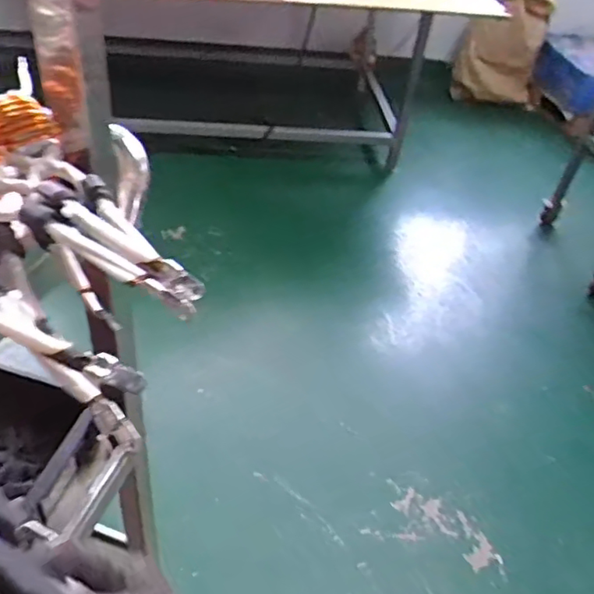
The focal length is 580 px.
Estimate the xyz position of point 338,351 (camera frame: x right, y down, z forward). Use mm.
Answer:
(129, 168, 1814)

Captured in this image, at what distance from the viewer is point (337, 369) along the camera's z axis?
5.945 feet

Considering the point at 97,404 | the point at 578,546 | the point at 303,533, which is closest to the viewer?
the point at 97,404

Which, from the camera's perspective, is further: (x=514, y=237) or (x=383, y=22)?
(x=383, y=22)

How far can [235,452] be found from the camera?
1347 mm

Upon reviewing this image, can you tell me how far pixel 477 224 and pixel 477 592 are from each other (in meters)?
1.357

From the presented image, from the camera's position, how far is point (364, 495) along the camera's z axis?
133.5cm

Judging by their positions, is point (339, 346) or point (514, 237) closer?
point (339, 346)

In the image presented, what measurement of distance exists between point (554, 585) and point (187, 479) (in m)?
0.808

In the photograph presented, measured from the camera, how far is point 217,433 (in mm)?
1350

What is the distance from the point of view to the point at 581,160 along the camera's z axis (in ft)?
6.419

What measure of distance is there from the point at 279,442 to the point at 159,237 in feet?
3.207

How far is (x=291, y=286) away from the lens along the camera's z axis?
72.85 inches

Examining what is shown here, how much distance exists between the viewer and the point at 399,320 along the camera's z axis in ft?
5.991

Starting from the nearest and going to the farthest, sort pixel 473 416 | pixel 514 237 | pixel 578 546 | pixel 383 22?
pixel 578 546 < pixel 473 416 < pixel 514 237 < pixel 383 22

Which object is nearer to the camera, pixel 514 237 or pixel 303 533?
pixel 303 533

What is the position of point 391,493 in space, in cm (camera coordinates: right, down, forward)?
(21.3, 44.2, 133.2)

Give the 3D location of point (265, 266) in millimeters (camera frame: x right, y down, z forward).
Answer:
(-103, -101, 1873)

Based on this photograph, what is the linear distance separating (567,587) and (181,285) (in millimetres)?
1224

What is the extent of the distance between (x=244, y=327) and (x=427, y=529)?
0.841 m

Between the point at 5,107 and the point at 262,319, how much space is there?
4.612 ft

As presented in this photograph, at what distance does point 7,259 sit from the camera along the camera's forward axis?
0.408 m

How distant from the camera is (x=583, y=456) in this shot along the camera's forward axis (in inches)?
63.76
